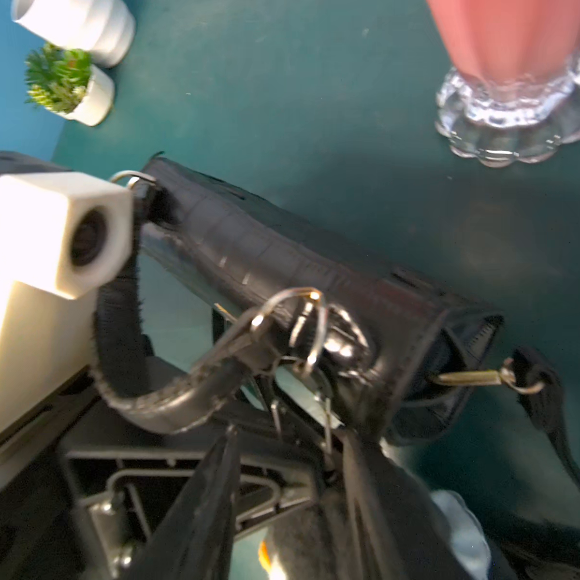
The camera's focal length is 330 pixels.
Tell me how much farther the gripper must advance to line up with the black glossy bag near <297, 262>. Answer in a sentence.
Along the gripper's pointing direction, the black glossy bag near <297, 262> lies ahead of the fingertips by 5.9 cm.
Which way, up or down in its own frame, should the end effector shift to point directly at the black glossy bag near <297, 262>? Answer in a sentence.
In the gripper frame, the vertical direction toward the black glossy bag near <297, 262> is up.
